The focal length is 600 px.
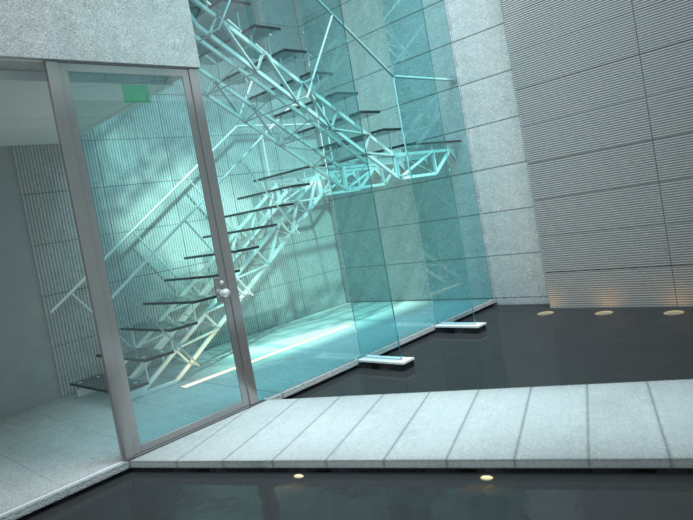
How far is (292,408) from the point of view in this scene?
3.43 metres

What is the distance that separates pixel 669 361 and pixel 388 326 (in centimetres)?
170

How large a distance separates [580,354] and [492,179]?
221 cm

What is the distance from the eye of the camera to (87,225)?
302 centimetres

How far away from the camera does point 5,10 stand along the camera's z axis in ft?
9.27

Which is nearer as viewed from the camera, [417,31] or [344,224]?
[344,224]

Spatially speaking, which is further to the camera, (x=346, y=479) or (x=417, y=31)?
(x=417, y=31)

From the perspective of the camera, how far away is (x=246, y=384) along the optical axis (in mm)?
3617

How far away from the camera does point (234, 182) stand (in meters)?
3.69

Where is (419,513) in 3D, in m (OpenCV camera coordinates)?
(0.26, 0.99, 2.16)

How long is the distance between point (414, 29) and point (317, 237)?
188 centimetres

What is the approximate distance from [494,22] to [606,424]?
3.85 m

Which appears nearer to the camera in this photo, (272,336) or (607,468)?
(607,468)

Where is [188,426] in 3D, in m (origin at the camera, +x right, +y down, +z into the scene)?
(-0.88, 1.04, 3.32)

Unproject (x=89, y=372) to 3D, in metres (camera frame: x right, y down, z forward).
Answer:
(-2.10, 1.09, 4.89)

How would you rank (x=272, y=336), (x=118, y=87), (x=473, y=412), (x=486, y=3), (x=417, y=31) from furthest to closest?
(x=486, y=3)
(x=417, y=31)
(x=272, y=336)
(x=118, y=87)
(x=473, y=412)

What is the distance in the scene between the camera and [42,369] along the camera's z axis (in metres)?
4.66

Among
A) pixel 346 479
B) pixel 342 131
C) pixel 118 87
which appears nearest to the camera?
pixel 346 479

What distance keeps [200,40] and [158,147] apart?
0.76 meters

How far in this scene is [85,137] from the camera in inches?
121

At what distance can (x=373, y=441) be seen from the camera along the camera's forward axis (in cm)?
275

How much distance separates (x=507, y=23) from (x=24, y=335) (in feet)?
15.0

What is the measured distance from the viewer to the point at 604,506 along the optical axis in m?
2.00
